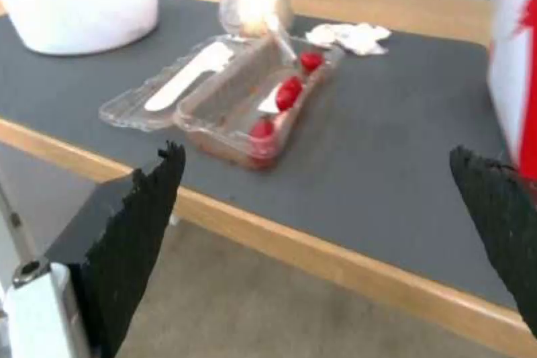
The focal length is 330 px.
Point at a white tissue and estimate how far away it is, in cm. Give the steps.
Position in the image: (360, 37)
Edge pixels: (307, 39), (382, 39)
Apparent size = 382 − 307 = 75 px
Actual size ≈ 11.3 cm
Distance = focal length × actual size ÷ apparent size = 330 × 11.3 ÷ 75 = 49.7 cm
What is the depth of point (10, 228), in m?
1.026
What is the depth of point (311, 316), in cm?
108.2
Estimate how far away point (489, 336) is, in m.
0.212
